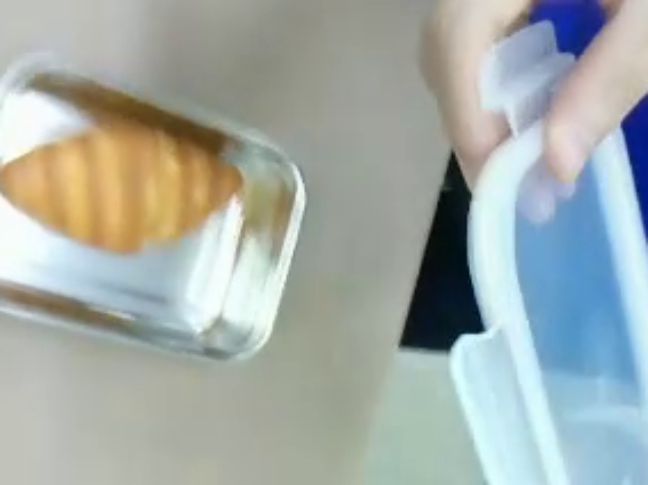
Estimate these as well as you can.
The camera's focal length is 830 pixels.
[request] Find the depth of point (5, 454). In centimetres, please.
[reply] Around 45.1 cm.
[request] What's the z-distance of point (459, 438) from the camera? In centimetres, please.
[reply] Around 184.6 cm.
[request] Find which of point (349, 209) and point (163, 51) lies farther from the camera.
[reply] Point (349, 209).
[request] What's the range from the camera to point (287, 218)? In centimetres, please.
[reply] Around 49.3 cm.
